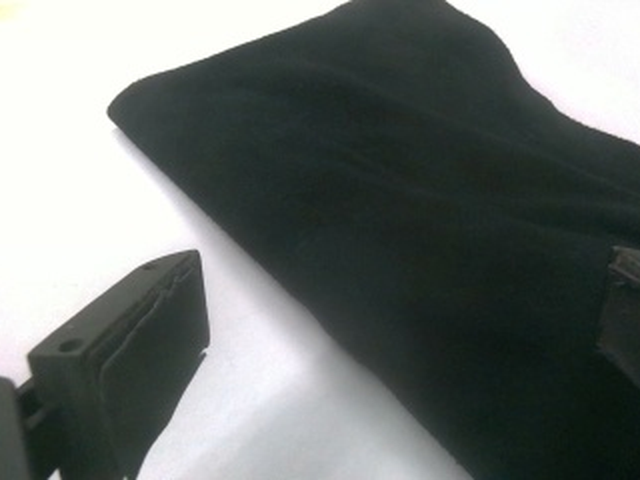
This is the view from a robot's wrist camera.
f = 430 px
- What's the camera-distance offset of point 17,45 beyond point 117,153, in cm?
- 6.2 centimetres.
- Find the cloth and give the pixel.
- 435,201
